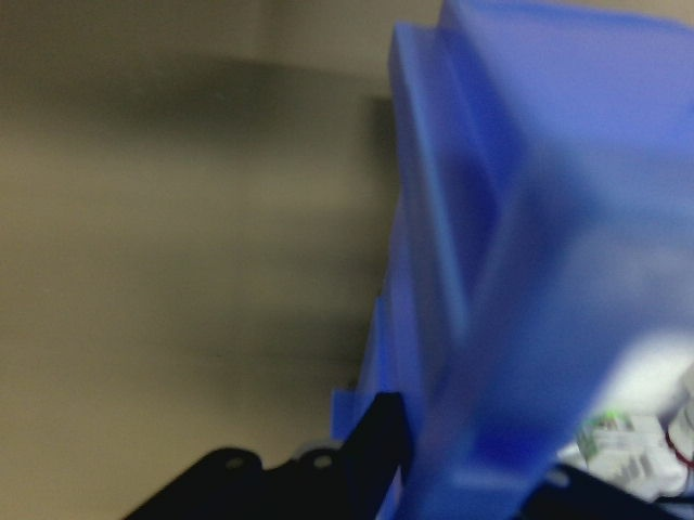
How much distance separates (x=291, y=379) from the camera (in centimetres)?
29.4

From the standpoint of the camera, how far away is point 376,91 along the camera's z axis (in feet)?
0.780

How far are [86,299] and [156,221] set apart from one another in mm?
61

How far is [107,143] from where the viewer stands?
0.239 metres

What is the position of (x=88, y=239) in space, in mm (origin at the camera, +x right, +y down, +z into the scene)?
(-134, -10, 255)

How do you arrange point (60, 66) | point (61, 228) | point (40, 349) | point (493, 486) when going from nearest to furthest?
point (493, 486) < point (60, 66) < point (61, 228) < point (40, 349)

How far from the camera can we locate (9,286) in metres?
0.261

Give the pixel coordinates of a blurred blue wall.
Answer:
(487, 325)

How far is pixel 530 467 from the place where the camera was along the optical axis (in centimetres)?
8.8

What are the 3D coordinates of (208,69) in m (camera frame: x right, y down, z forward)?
(-0.065, -0.088, 0.230)

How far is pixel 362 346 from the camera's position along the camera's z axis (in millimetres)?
289

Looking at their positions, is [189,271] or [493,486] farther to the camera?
[189,271]

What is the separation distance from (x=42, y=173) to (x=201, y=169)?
0.248 ft

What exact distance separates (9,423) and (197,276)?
0.497 ft

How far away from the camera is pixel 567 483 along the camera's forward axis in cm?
10.2

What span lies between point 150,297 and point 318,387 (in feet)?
0.354

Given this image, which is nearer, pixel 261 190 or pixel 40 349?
pixel 261 190

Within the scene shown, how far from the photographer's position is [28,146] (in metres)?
0.237
